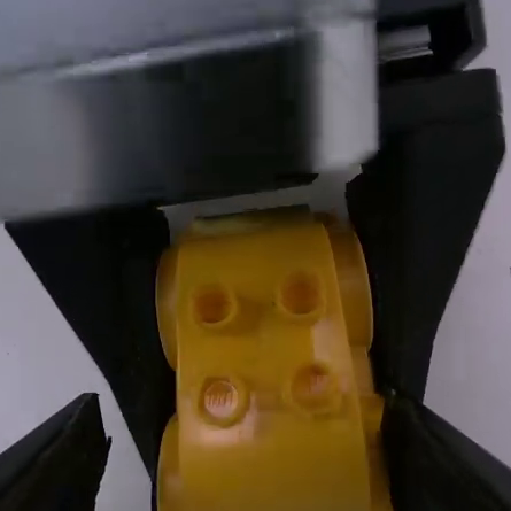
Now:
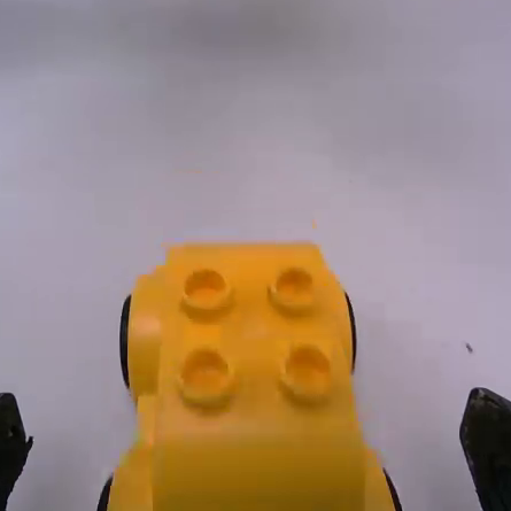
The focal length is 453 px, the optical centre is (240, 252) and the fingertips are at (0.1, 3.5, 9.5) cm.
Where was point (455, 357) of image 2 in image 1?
[498, 282]
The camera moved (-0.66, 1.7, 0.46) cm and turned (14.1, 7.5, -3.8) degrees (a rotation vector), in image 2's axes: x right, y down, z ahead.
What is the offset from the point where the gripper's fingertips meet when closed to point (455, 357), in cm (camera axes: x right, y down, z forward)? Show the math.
Match in image 1: (498, 282)
Lens distortion: small
With the camera's turn undone = (498, 282) rotated by (-14.1, -7.5, 3.8) degrees = (429, 408)
Shift in y = 408 − 357 = 51 px
Pixels from centre = 408 − 252 = 156 px
Depth = (focal length × move down − pixels from centre × move ahead) / shift = (453 × 1.7 − 156 × 0.46) / 51 = (770.1 − 71.76) / 51 = 698.34 / 51 = 13.7 cm
Right of the camera = (x − centre x) × depth / focal length = (455 − 240) × 13.7 / 453 = 6.5 cm
Down from the camera = (y − centre y) × depth / focal length = (357 − 252) × 13.7 / 453 = 3.2 cm
From the fingertips = (right, down, depth) − fingertips = (6.5, 3.2, 13.7) − (0.1, 3.5, 9.5) = (6.4, -0.3, 4.2) cm
If I closed now, would that point be between the fingertips? no
